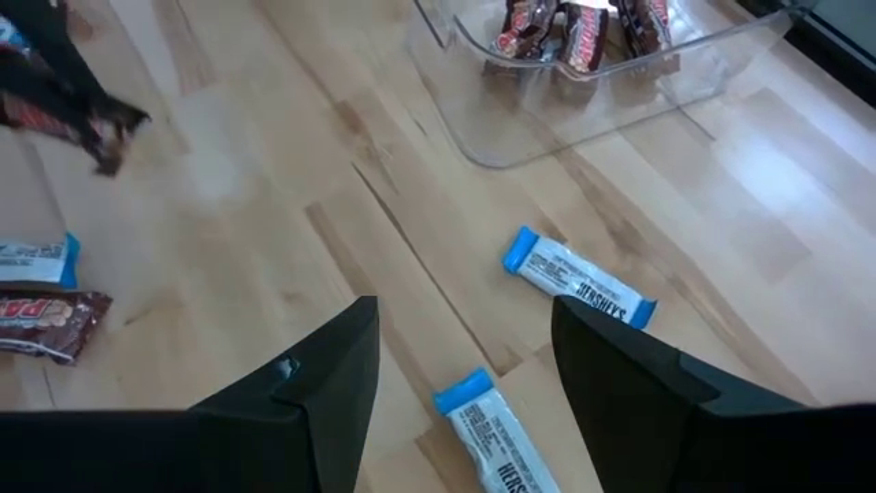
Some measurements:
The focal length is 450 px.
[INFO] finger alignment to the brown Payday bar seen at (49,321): left: 8.5 inches; down: 2.6 inches
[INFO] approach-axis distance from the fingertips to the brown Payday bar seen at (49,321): 4.3 inches
